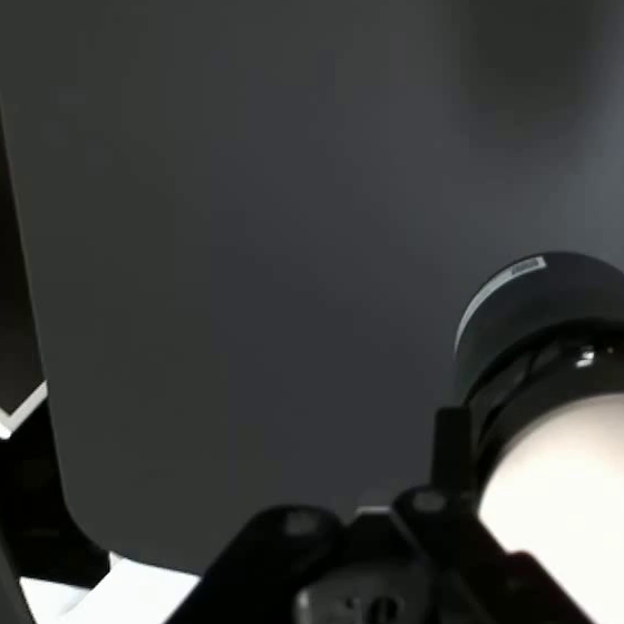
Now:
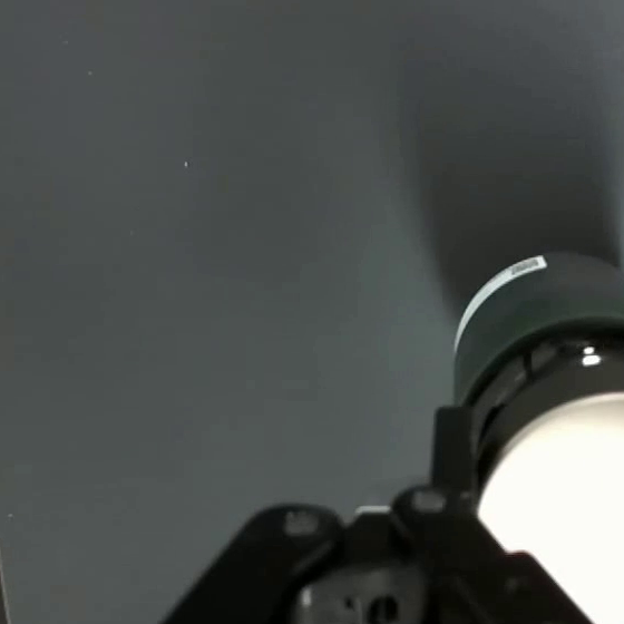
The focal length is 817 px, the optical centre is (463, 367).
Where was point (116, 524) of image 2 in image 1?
[100, 120]
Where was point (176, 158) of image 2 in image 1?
out of view
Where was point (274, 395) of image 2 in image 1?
[228, 3]
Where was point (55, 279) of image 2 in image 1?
out of view
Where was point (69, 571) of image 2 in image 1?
[64, 162]
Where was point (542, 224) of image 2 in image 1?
out of view
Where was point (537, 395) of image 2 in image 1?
moved
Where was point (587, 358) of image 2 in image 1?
moved
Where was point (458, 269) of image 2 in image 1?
out of view
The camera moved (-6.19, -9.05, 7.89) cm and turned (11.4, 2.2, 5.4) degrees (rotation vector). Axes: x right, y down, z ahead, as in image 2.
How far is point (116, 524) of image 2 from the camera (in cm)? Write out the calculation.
Match in image 1: (100, 120)
Lens distortion: small
With the camera's turn undone = (100, 120) rotated by (-11.4, -2.2, -5.4) degrees = (61, 322)
Disparity in y = 322 - 524 = -202 px
Pixels from centre = 322 - 367 = -45 px
Depth = (focal length · move down - pixels from centre · move ahead) / disparity = (817 · (-9.05) - (-45) · 7.89) / (-202) = (-7393.85 - (-355.05)) / (-202) = -7038.8 / (-202) = 34.8 cm
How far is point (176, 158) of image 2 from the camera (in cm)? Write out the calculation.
Match in image 1: out of view, so can't triangulate
Depth ≈ 28.7 cm
